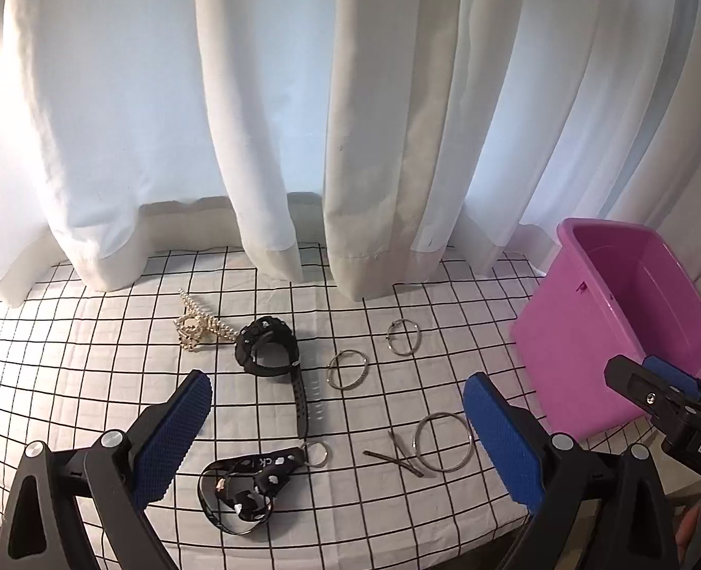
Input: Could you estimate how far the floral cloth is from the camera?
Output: This image doesn't seem to have a floral cloth in it.
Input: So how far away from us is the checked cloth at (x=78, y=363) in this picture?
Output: 0.298 m
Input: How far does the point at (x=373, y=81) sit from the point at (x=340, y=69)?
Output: 0.029 m
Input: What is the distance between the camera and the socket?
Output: I can't tell, because I don't see any socket.
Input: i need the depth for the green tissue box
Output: I can't see the green tissue box here.
